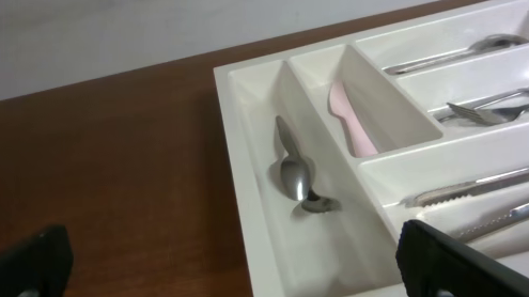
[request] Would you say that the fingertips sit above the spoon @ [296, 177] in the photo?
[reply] Nope
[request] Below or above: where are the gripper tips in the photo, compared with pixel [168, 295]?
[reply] Above
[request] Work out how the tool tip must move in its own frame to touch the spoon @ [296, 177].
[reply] 5.4 centimeters to the right; 11.4 centimeters down; 18.7 centimeters forward
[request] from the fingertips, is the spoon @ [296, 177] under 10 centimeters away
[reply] Nope
